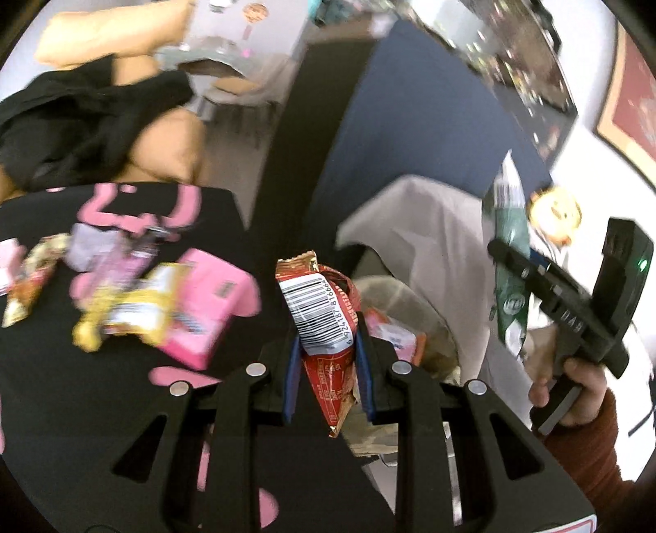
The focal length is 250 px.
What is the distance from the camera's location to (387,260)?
1.685ft

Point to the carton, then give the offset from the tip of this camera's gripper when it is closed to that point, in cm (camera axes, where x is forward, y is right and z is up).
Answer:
(512, 235), offset (3.0, 15.0, 5.6)

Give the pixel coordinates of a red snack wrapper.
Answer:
(324,320)

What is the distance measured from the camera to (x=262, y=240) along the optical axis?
0.80 meters

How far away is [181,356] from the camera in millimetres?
198

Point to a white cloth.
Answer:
(418, 230)

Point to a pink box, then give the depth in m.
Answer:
(205,312), 0.211 m

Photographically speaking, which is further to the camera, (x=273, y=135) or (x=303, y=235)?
(x=273, y=135)

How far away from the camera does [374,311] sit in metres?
0.40

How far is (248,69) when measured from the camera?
1.64m

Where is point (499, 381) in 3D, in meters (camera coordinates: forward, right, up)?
(0.298, 0.277, -0.190)

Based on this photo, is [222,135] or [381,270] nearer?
[381,270]

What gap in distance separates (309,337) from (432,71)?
466 millimetres

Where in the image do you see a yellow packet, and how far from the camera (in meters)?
[131, 316], 0.165 meters

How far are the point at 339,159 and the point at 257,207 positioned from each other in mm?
560

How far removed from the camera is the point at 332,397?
10.4cm

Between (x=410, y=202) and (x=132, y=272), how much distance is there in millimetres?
457

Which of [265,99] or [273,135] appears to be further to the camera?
[265,99]

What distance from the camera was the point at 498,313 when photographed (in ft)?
0.55

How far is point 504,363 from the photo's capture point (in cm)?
31.3

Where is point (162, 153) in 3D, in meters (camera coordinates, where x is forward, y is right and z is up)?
(0.378, -0.312, 0.207)

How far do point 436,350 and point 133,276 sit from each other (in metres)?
0.43

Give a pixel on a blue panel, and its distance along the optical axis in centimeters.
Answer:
(410, 115), 38.0 centimeters
